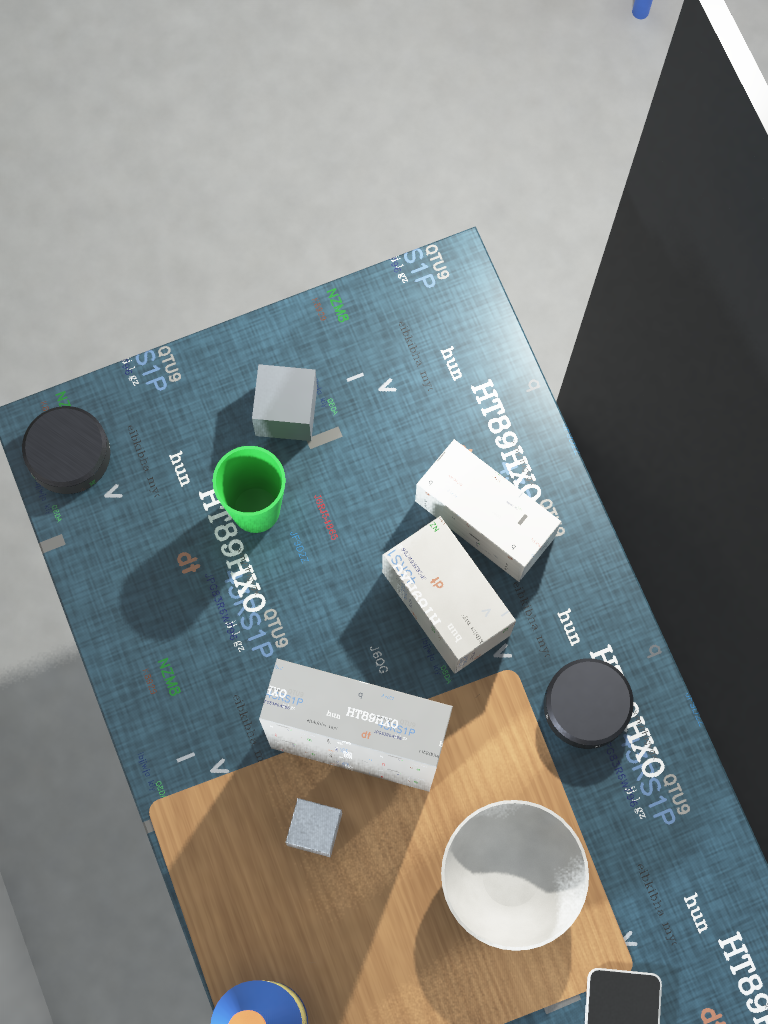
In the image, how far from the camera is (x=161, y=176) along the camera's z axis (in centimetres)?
285.4

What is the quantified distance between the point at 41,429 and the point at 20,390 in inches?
39.24

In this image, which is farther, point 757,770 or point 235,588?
point 757,770

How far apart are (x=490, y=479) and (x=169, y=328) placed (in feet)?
3.788

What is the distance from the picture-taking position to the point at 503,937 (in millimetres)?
1675

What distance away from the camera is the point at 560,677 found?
173.2 centimetres

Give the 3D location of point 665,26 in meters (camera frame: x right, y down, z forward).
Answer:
(0.462, -0.797, 2.930)

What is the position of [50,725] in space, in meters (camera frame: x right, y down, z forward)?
(-0.491, 0.314, 2.627)

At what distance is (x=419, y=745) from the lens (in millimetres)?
1548

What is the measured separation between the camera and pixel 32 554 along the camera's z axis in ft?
8.836

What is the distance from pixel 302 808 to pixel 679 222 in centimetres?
71.6

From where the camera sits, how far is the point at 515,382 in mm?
1847

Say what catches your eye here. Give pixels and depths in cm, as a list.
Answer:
- box [486, 510]: 174.3 cm

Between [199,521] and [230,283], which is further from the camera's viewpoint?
[230,283]

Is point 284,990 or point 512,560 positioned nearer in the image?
point 284,990

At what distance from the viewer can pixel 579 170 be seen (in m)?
2.863

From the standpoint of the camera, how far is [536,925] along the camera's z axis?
5.536ft

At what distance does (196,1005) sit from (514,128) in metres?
1.445
